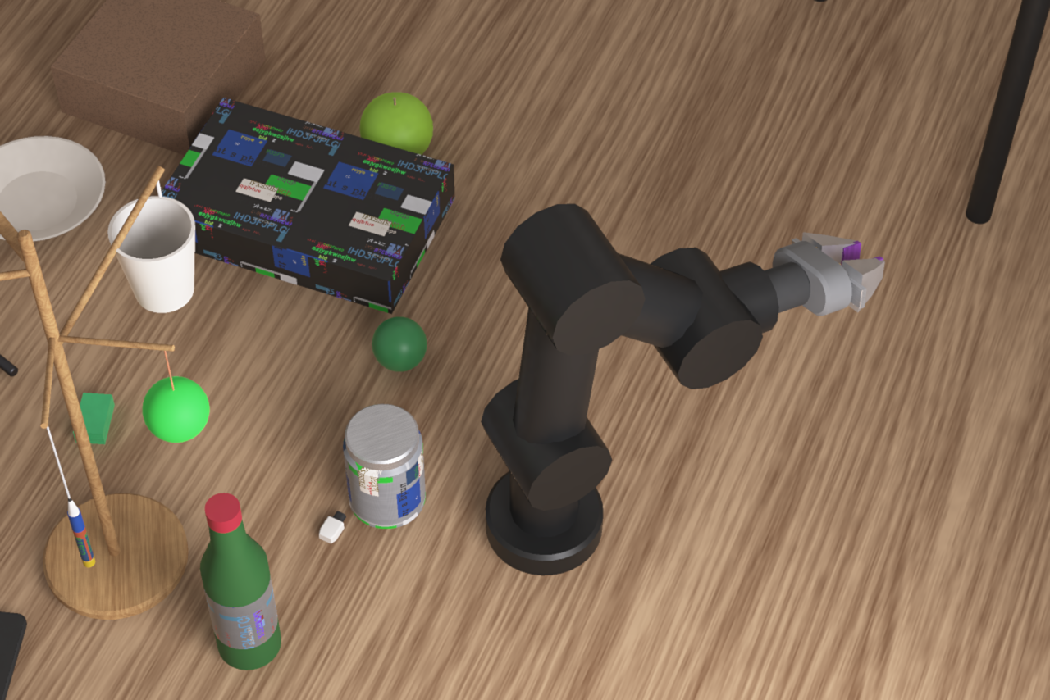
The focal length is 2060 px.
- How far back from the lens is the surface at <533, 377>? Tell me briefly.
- Somewhere near 179 cm.
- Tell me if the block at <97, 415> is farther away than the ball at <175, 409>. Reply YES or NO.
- YES.
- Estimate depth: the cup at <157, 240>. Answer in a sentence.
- The depth is 181 cm.
